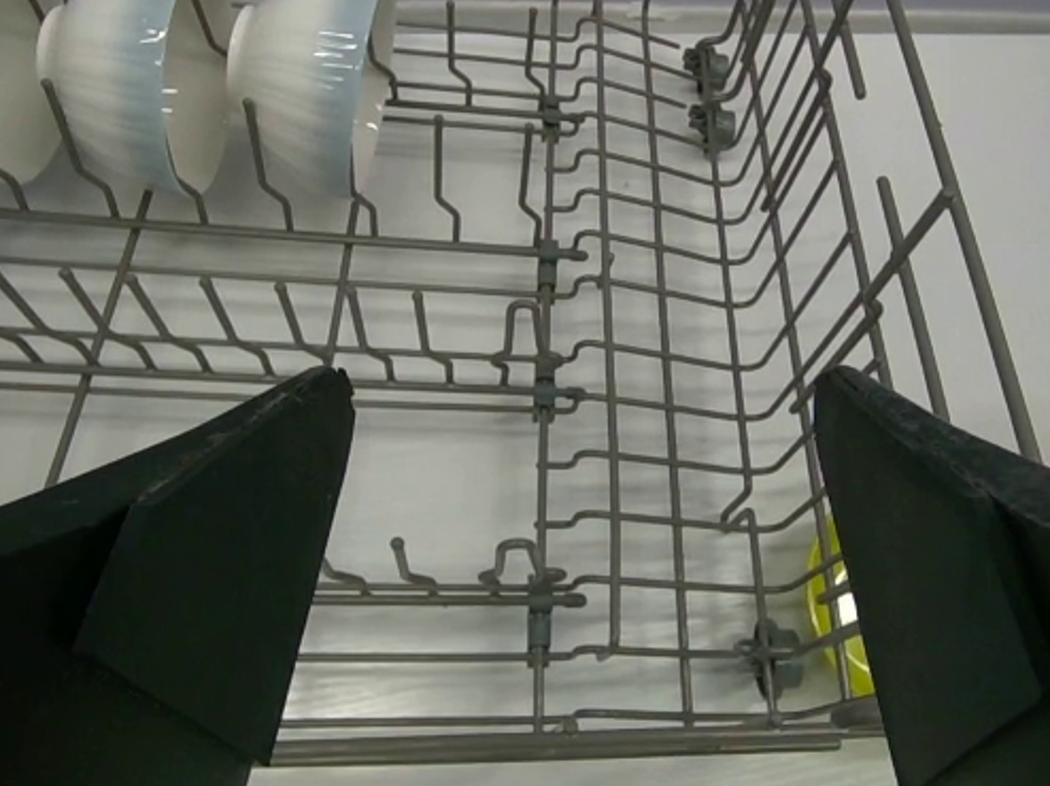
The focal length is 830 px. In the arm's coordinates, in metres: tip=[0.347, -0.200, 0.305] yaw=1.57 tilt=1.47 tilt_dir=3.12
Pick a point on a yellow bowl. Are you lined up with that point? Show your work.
Yellow bowl: at (819, 612)
Going straight down, the gripper lands at: (500, 653)
Gap right in the image: about 0.146 m
Gap up in the image: about 0.020 m
Image right, in the arm's axes = (cos(yaw), sin(yaw)) = (cos(1.57), sin(1.57)) = (0.001, 1.000)
Image up, in the arm's axes = (-sin(yaw), cos(yaw)) = (-1.000, 0.001)
Move = gap right * image right + gap up * image up = 0.146 * (0.001, 1.000) + 0.020 * (-1.000, 0.001) = (-0.020, 0.146) m
Target = tip + move = (0.347, -0.200) + (-0.020, 0.146) = (0.327, -0.054) m
Distance to move = sqrt((-0.020)^2 + 0.146^2) = 0.147 m
Lined up (within 0.02 m)? 0.147 >= 0.02, so no
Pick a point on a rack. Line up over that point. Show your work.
Rack: at (617, 309)
Going straight down, the gripper lands at: (500, 653)
Gap right in the image: about 0.052 m
Gap up in the image: about 0.181 m
Image right, in the arm's axes = (cos(yaw), sin(yaw)) = (cos(1.57), sin(1.57)) = (0.001, 1.000)
Image up, in the arm's axes = (-sin(yaw), cos(yaw)) = (-1.000, 0.001)
Move = gap right * image right + gap up * image up = 0.052 * (0.001, 1.000) + 0.181 * (-1.000, 0.001) = (-0.181, 0.052) m
Target = tip + move = (0.347, -0.200) + (-0.181, 0.052) = (0.166, -0.148) m
Distance to move = sqrt((-0.181)^2 + 0.052^2) = 0.188 m
Lined up to begin with (within 0.02 m)? 0.188 >= 0.02, so no
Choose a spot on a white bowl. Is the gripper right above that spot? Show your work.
White bowl: at (134, 71)
Going straight down, the gripper lands at: (500, 653)
Gap right in the image: about -0.181 m
Gap up in the image: about 0.212 m
Image right, in the arm's axes = (cos(yaw), sin(yaw)) = (cos(1.57), sin(1.57)) = (0.001, 1.000)
Image up, in the arm's axes = (-sin(yaw), cos(yaw)) = (-1.000, 0.001)
Move = gap right * image right + gap up * image up = -0.181 * (0.001, 1.000) + 0.212 * (-1.000, 0.001) = (-0.212, -0.181) m
Target = tip + move = (0.347, -0.200) + (-0.212, -0.181) = (0.135, -0.381) m
Distance to move = sqrt((-0.212)^2 + (-0.181)^2) = 0.279 m
Lined up (within 0.02 m)? 0.279 >= 0.02, so no
